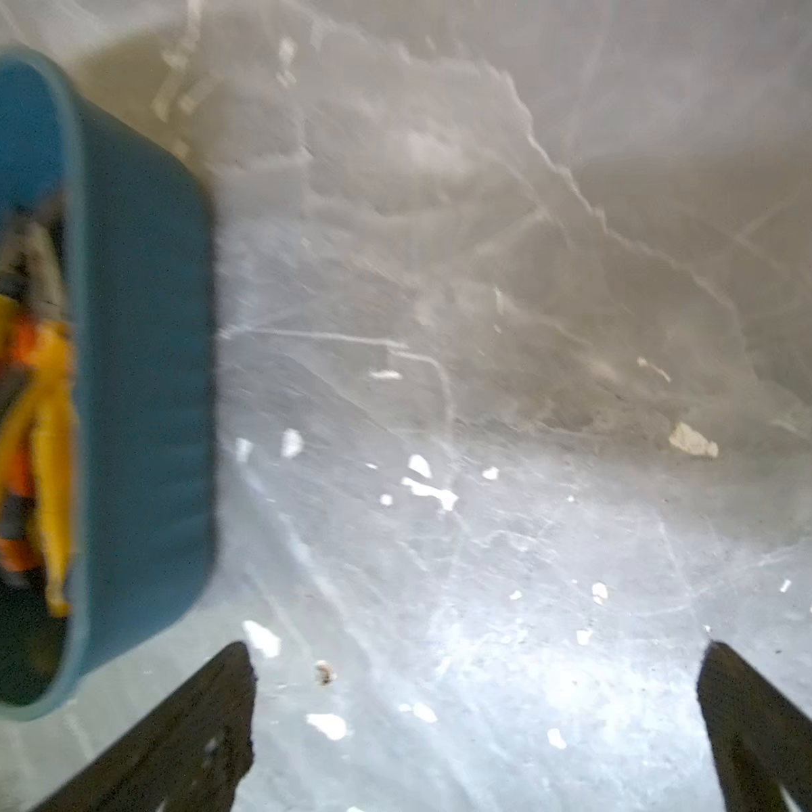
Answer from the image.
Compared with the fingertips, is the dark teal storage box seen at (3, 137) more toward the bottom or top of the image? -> The dark teal storage box seen at (3, 137) is closer to the top edge than the fingertips.
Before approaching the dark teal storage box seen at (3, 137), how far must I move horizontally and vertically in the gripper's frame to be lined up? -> It's 0.23 m to the left and 0.10 m up.
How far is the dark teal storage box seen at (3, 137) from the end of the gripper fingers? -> Around 0.31 m, I'd say.
